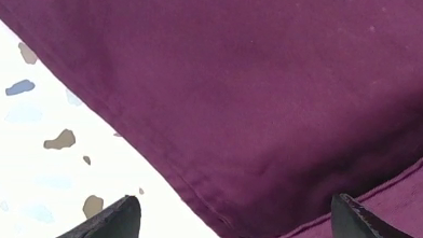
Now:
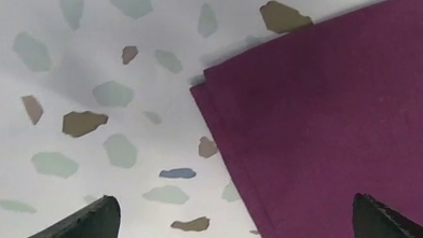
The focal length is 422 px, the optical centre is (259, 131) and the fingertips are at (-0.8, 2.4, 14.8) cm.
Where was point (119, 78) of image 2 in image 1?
out of view
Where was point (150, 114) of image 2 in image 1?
out of view
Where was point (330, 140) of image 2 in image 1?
[122, 11]
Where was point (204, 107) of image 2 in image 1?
out of view
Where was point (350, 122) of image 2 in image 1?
out of view
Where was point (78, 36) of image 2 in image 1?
out of view
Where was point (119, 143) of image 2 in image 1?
out of view
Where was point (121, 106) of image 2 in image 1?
out of view
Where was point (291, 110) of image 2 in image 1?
out of view
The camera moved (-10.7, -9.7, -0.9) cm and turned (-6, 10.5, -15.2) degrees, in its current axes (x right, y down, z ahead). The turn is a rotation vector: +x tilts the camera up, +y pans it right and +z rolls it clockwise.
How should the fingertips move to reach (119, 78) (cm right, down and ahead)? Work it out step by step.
Match in image 1: out of view, so can't triangulate
Estimated depth: about 16.1 cm
Right of the camera = (x - centre x) * depth / focal length = (119 - 259) * 16.1 / 422 = -5.3 cm
Down from the camera = (y - centre y) * depth / focal length = (78 - 131) * 16.1 / 422 = -2.0 cm
From the fingertips = (right, down, depth) - fingertips = (-5.3, -2.0, 16.1) - (-0.8, 2.4, 14.8) = (-4.5, -4.4, 1.3) cm
Would the fingertips close on that exact spot? no
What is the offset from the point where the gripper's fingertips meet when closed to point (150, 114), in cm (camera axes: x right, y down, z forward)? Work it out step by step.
Match in image 1: out of view, so can't triangulate
Estimated depth: about 17.1 cm
Right of the camera = (x - centre x) * depth / focal length = (150 - 259) * 17.1 / 422 = -4.4 cm
Down from the camera = (y - centre y) * depth / focal length = (114 - 131) * 17.1 / 422 = -0.7 cm
From the fingertips = (right, down, depth) - fingertips = (-4.4, -0.7, 17.1) - (-0.8, 2.4, 14.8) = (-3.6, -3.1, 2.3) cm
Would the fingertips close on that exact spot? no
